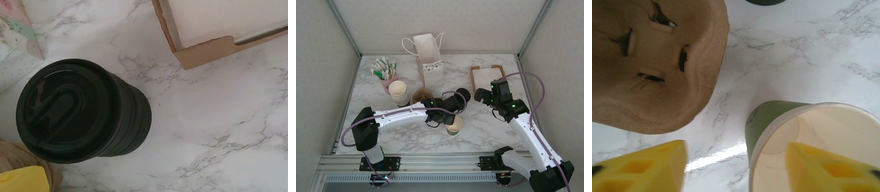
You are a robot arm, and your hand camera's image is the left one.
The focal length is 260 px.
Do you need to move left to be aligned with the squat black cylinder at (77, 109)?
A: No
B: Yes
B
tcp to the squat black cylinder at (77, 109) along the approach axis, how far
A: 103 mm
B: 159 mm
A
